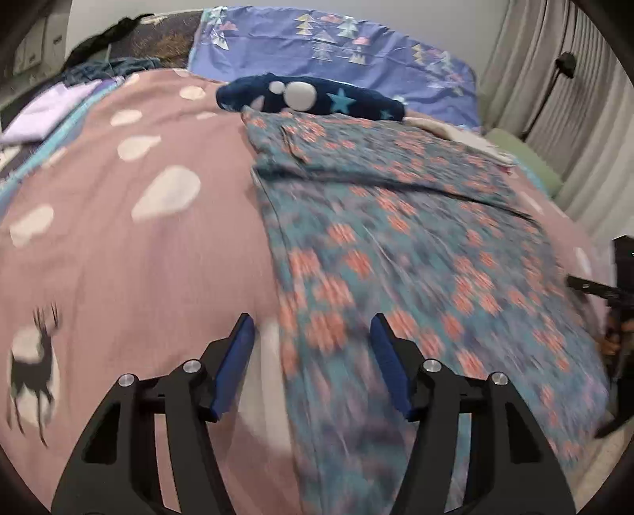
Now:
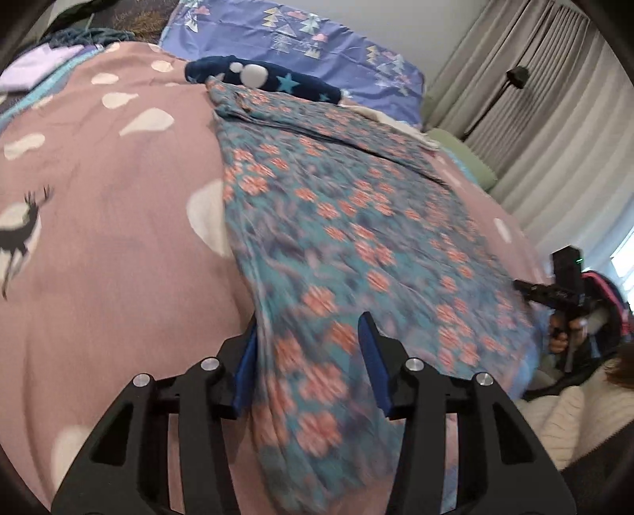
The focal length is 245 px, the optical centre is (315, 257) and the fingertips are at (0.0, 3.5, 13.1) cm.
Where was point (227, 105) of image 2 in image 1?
[270, 157]
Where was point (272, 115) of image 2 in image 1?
[335, 164]
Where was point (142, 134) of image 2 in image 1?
[158, 223]
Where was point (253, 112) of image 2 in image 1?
[308, 162]
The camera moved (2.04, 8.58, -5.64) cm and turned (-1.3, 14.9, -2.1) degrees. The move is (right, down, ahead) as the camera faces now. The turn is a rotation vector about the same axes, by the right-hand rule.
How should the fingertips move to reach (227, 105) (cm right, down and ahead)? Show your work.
In image 1: (270, 157)
Lens distortion: too large to triangulate
Depth by eye: about 23.1 cm
Right of the camera: about -10.3 cm
Down from the camera: about -17.6 cm
From the fingertips = (right, down, depth) - fingertips = (-10.3, -17.6, 23.1) - (0.0, 3.5, 13.1) = (-10.3, -21.1, 10.0) cm
Between the fingers? no
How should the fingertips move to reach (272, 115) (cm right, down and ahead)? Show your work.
In image 1: (335, 164)
Lens distortion: too large to triangulate
Depth by eye: about 26.7 cm
Right of the camera: about -5.5 cm
Down from the camera: about -17.8 cm
From the fingertips = (right, down, depth) - fingertips = (-5.5, -17.8, 26.7) - (0.0, 3.5, 13.1) = (-5.5, -21.3, 13.6) cm
Between the fingers? no
